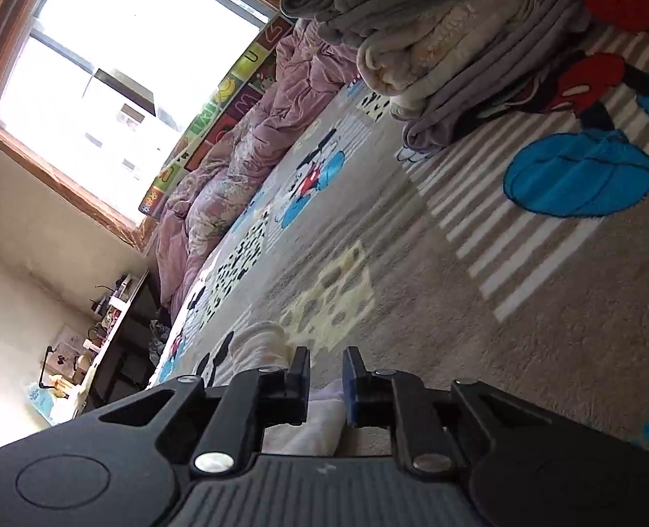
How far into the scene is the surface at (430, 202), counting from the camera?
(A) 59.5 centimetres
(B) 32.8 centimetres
B
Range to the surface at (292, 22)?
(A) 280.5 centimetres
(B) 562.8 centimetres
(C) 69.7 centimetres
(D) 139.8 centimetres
D
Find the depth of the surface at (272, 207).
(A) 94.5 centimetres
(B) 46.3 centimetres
A
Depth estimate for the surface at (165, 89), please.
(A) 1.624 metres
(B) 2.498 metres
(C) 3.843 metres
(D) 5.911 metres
A
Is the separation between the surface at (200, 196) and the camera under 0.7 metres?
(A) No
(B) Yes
A
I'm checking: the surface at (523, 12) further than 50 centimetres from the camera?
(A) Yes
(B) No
B
